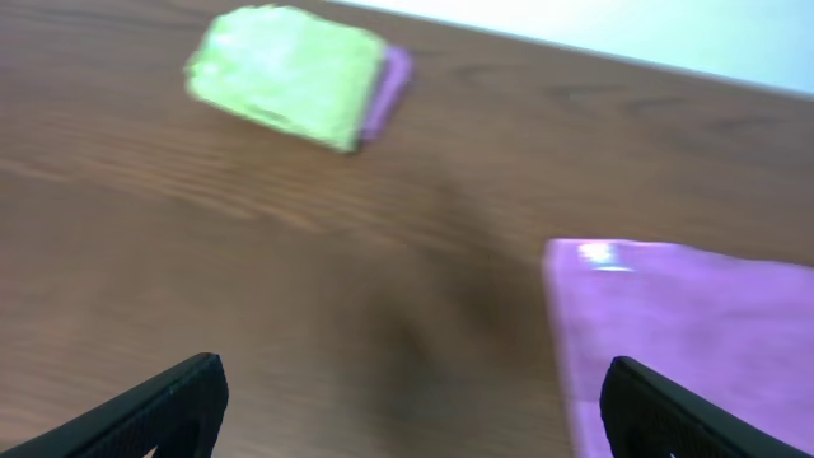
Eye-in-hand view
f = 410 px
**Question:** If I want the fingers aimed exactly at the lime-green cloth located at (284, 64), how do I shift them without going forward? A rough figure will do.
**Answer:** 11 cm left, 4 cm up

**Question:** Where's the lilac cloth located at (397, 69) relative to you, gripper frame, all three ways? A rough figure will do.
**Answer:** 1 cm left, 3 cm up, 40 cm forward

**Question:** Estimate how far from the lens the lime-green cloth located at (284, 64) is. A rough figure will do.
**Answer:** ~37 cm

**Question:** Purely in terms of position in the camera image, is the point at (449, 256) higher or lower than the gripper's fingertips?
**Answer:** higher

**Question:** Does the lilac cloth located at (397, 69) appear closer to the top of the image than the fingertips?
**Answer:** yes

